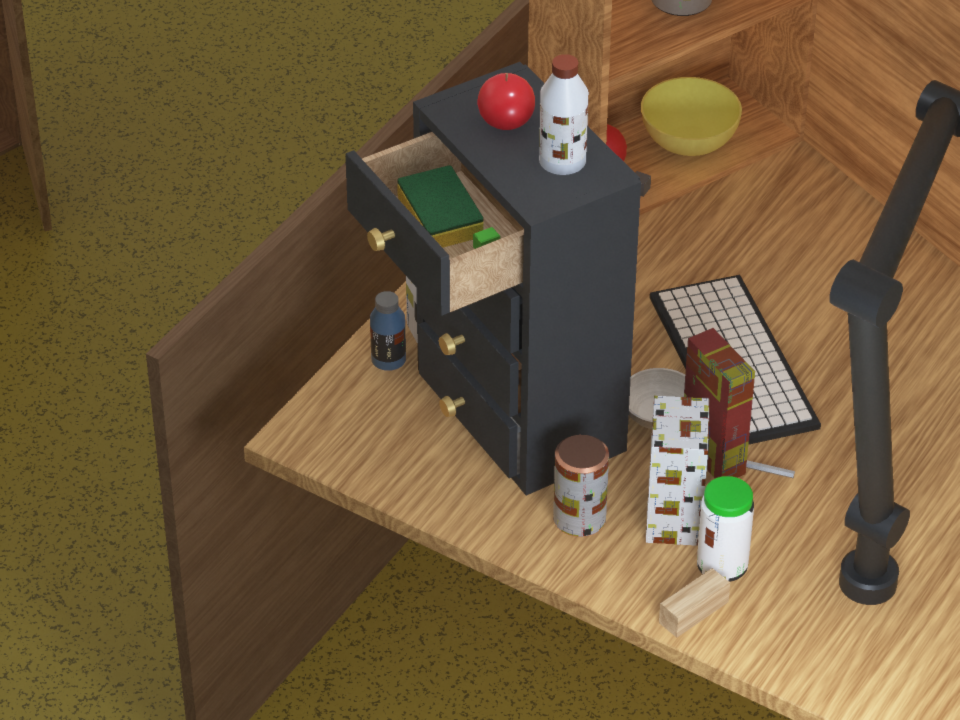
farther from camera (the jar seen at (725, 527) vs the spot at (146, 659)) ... spot at (146, 659)
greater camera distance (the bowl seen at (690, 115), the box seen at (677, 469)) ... bowl
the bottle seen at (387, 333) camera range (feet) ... 12.2
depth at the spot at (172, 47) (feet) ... 18.0
